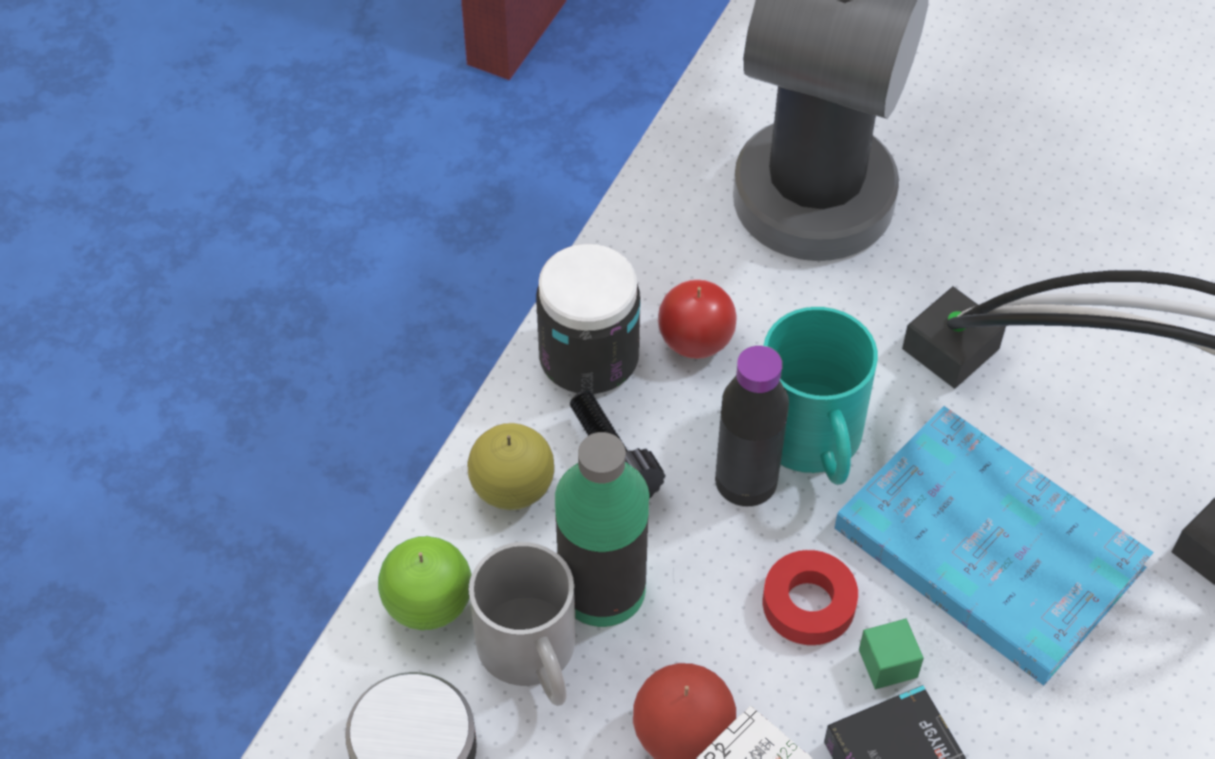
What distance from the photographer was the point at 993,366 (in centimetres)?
144.5

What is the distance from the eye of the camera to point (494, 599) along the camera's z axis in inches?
51.54

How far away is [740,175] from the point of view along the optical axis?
1.509 meters

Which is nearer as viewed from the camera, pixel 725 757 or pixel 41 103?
pixel 725 757

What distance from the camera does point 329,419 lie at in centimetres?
222.0

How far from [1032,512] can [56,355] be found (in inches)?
53.04

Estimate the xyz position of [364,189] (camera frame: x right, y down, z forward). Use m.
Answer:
(-0.312, -0.245, 2.424)

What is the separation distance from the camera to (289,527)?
213.7 cm

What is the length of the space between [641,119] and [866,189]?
1.025m

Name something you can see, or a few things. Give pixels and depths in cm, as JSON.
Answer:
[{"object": "mug", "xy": [824, 368], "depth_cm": 141.2}, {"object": "jar", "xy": [588, 319], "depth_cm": 135.2}]

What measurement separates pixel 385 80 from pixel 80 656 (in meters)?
0.899

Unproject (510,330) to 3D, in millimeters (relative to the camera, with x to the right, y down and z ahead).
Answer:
(-118, -59, 2295)

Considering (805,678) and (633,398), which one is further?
(633,398)

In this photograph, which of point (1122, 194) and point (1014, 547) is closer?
point (1014, 547)

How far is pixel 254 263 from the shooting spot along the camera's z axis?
7.726 ft

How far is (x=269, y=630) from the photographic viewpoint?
6.764 ft

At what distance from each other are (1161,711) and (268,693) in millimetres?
1051

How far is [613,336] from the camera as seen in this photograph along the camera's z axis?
1.370 metres
